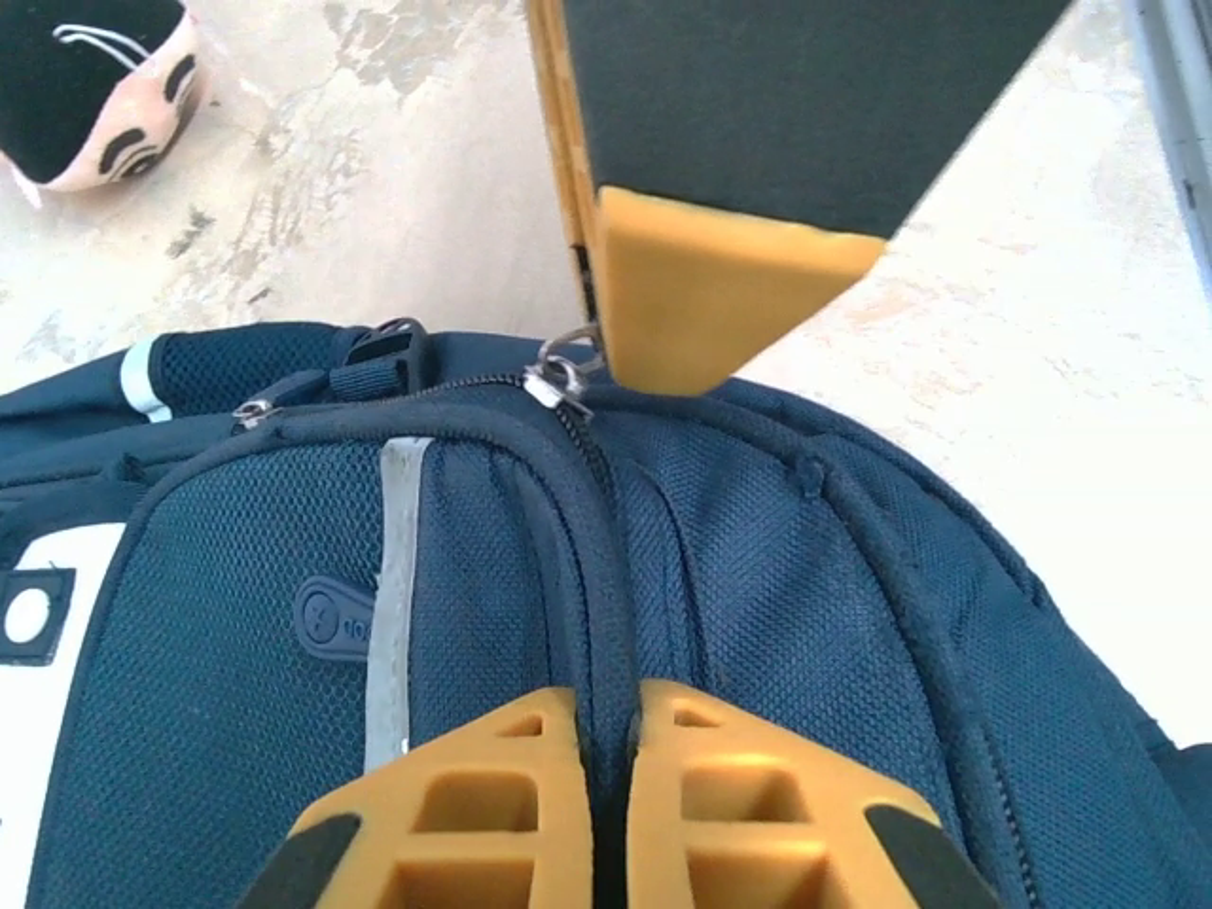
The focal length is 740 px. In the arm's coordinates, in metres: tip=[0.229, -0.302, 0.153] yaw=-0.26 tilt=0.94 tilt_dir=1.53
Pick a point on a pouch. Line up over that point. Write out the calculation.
Pouch: pixel (95, 86)
Going straight down, the gripper lands at: (753, 775)
Offset right in the picture ≈ -0.287 m
Offset up in the picture ≈ 0.309 m
Picture right, in the arm's axes = (cos(yaw), sin(yaw)) = (cos(-0.26), sin(-0.26)) = (0.966, -0.257)
Picture up, in the arm's axes = (-sin(yaw), cos(yaw)) = (0.257, 0.966)
Move = offset right · picture right + offset up · picture up = -0.287 · (0.966, -0.257) + 0.309 · (0.257, 0.966) = (-0.198, 0.372) m
Goal = tip + move = (0.229, -0.302) + (-0.198, 0.372) = (0.031, 0.070) m
Length of the move = √((-0.198)² + 0.372²) = 0.421 m
Lined up already (within 0.02 m)? 0.421 ≥ 0.02, so no
